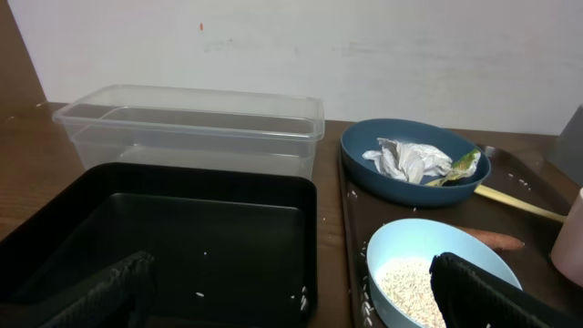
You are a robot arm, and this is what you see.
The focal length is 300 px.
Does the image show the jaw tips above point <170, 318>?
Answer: Yes.
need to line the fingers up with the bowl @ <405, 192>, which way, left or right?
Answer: My answer: right.
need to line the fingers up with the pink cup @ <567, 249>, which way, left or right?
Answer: My answer: right.
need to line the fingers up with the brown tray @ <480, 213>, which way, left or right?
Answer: My answer: right.
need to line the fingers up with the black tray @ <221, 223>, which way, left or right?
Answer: My answer: left.
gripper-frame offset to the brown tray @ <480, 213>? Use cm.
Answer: Go 23.6 cm to the right, 14.7 cm down and 23.6 cm forward.
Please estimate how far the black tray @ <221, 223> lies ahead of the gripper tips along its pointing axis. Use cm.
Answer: About 20.1 cm, forward only.
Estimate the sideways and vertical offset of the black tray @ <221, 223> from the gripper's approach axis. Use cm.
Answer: To line the gripper up with the black tray @ <221, 223> in its own frame, it should move 8.1 cm to the left and 13.6 cm down.
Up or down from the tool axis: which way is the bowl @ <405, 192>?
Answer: For pointing at the bowl @ <405, 192>, the required vertical shift in the gripper's own frame is down.
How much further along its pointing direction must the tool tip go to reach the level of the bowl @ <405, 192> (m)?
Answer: The bowl @ <405, 192> is 0.234 m ahead.
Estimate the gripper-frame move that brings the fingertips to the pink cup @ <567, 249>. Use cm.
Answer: The fingertips will meet the pink cup @ <567, 249> after a gripper-frame move of 26.8 cm to the right, 12.8 cm down and 15.0 cm forward.
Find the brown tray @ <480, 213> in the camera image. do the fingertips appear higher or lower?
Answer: The fingertips are lower in the camera image.
